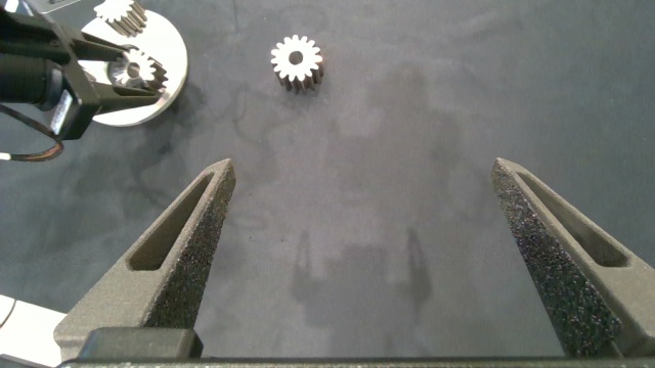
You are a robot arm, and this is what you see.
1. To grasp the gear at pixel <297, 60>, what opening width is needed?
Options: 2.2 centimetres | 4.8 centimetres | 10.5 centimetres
4.8 centimetres
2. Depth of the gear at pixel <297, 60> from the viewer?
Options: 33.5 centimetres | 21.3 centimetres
33.5 centimetres
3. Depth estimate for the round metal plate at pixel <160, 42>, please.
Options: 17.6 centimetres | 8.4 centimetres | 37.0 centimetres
37.0 centimetres
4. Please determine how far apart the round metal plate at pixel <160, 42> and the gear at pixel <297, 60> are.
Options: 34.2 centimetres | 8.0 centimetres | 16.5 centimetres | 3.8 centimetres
16.5 centimetres
